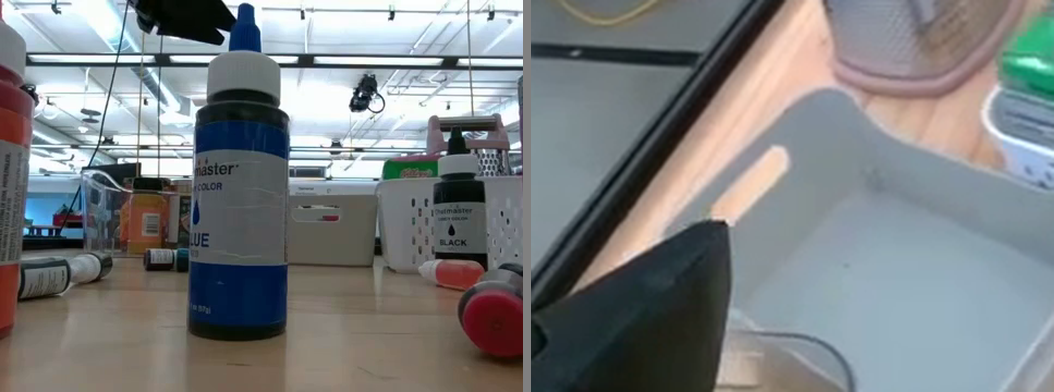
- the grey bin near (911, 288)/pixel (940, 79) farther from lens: pixel (940, 79)
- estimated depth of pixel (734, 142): 56.8 centimeters
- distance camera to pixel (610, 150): 215.3 centimeters
